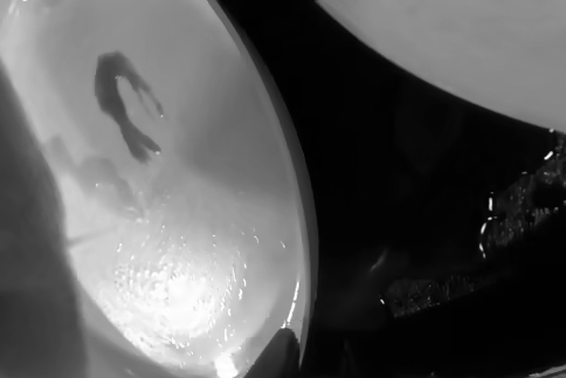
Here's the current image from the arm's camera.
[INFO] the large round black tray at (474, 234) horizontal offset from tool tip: right 40 mm
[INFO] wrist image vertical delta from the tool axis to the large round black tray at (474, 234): up 26 mm
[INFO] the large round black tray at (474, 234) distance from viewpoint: 95 mm
